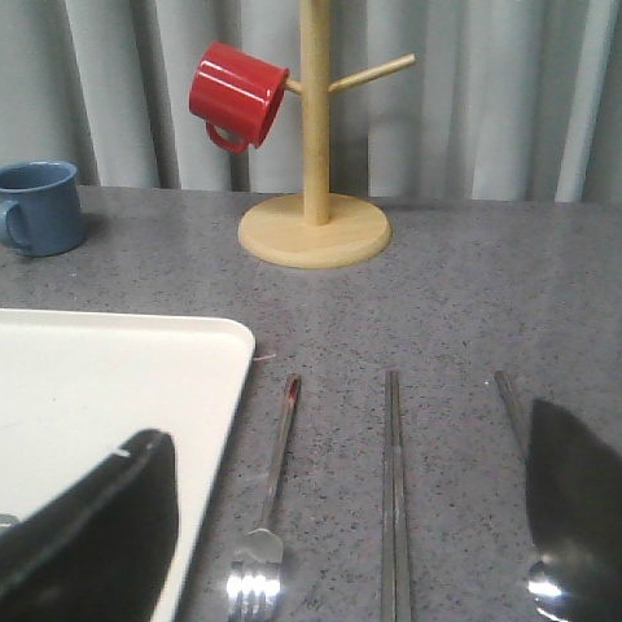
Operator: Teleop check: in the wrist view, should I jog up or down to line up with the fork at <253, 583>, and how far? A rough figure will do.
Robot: Down: 6 inches.
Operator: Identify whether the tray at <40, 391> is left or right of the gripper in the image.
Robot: Left.
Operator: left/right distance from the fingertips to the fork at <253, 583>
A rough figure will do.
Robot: Left: 2 inches.
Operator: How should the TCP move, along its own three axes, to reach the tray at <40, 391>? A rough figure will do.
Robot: Left: 8 inches, down: 5 inches, forward: 11 inches.
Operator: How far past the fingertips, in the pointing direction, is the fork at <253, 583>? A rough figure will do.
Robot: 5 inches.
